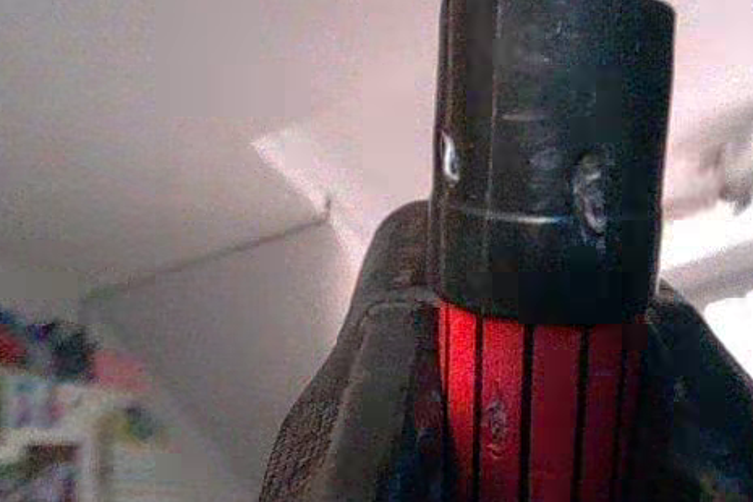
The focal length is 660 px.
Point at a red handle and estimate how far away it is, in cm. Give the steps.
Pixel: (540, 399)
Edge pixels: (452, 469), (624, 469)
Span in pixels = 624 - 452 = 172 px
Real span ≈ 1.7 cm
Distance = focal length × real span / span in pixels = 660 × 1.7 / 172 = 6.5 cm
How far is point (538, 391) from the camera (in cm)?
6.1
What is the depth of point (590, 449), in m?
0.062
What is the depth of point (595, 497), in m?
0.064
